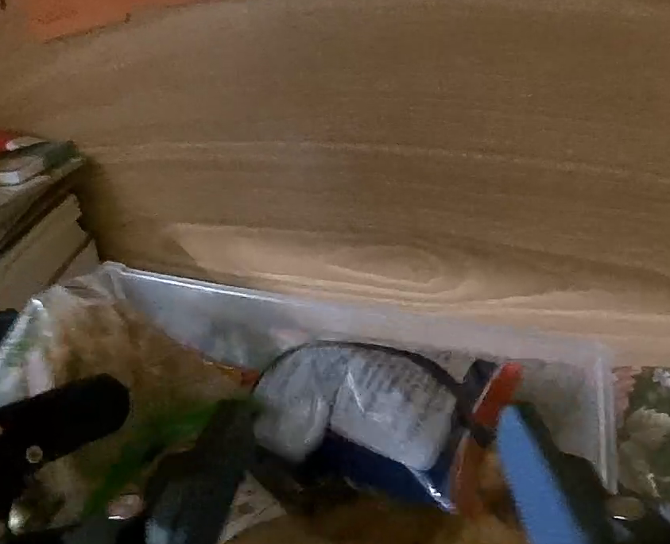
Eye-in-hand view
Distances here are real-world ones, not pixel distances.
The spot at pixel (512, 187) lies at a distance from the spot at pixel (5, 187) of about 0.30 metres.
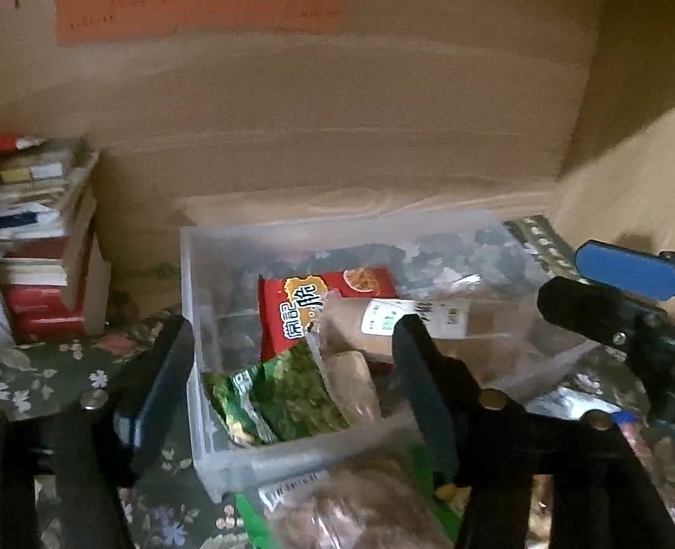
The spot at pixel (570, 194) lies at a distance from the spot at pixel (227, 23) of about 0.42 metres.
